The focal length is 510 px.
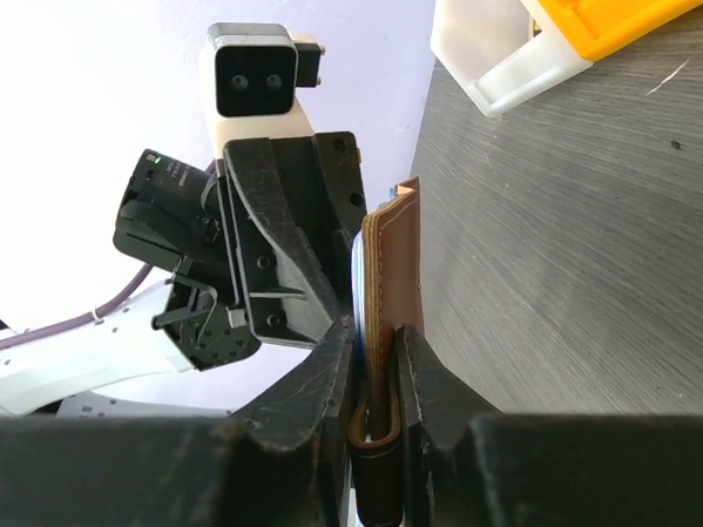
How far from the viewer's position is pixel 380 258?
11.6 centimetres

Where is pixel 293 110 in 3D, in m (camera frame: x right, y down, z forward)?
(-0.031, -0.085, 0.286)

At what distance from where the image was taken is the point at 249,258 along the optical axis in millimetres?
256

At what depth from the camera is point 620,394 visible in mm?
235

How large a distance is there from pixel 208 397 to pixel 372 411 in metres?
0.802

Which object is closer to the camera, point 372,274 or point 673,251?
point 372,274

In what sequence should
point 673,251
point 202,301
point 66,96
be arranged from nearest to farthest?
point 673,251
point 202,301
point 66,96

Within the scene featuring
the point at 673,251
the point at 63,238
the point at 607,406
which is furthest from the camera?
the point at 63,238

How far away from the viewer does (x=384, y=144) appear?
0.719 metres

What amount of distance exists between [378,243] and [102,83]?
26.02 inches

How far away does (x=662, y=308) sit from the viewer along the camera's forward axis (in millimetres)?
215

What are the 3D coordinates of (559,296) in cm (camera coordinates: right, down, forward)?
(12.5, 2.0, 29.6)

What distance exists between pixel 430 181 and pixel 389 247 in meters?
0.475

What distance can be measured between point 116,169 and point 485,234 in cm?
51.2

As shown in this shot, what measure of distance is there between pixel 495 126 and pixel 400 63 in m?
0.308

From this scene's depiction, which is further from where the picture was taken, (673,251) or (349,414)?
(673,251)

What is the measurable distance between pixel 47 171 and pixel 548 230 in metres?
0.648

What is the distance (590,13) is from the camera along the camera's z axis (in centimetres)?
22.5

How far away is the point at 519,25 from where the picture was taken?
346 mm

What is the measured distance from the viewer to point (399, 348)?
0.380 feet

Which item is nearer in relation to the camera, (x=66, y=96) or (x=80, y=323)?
(x=80, y=323)

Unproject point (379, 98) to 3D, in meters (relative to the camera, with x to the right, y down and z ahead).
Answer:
(0.040, -0.225, 0.693)

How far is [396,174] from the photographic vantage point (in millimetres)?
737
